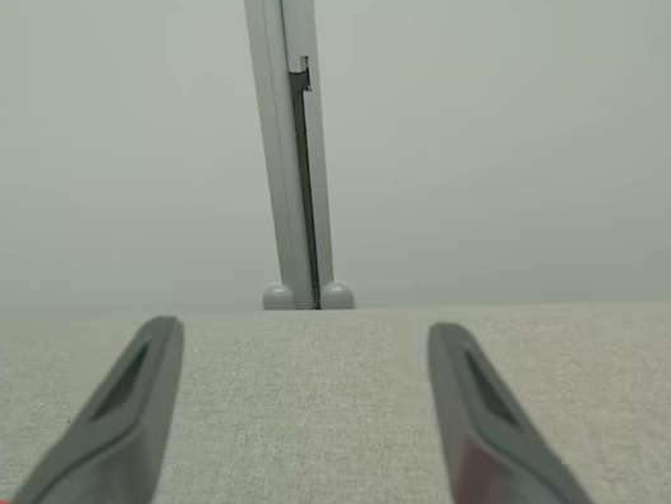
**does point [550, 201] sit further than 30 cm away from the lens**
yes

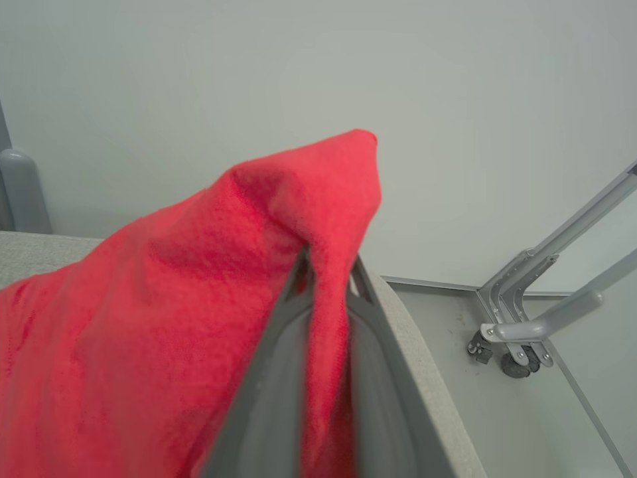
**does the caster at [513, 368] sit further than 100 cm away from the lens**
no

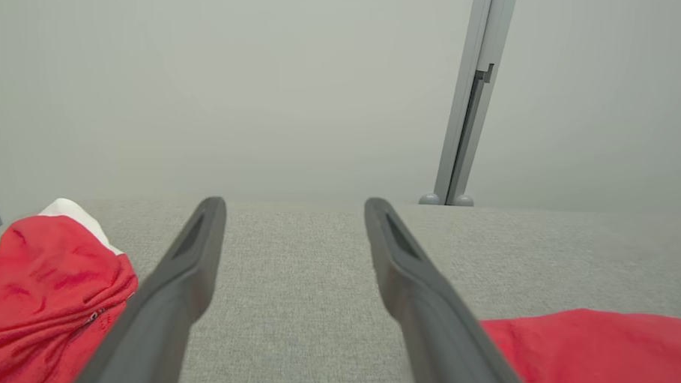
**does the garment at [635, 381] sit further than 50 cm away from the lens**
no

